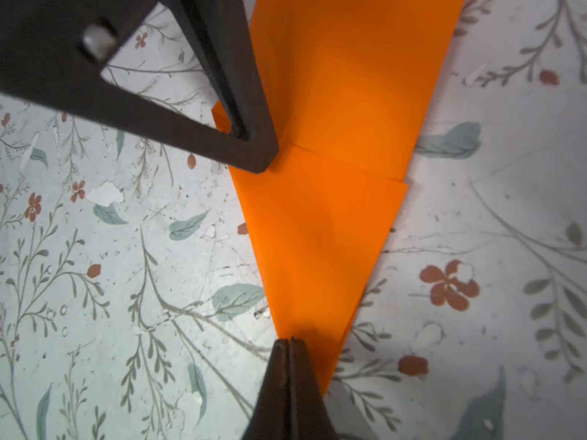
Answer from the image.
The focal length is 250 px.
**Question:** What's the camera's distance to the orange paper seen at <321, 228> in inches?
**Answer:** I'd estimate 4.0in.

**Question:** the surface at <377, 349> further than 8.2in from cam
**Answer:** no

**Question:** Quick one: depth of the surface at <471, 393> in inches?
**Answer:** Depth: 3.2in.

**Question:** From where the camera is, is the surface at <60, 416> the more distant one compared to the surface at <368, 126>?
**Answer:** yes

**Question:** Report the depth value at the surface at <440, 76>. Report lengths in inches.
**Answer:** 3.9in or so.

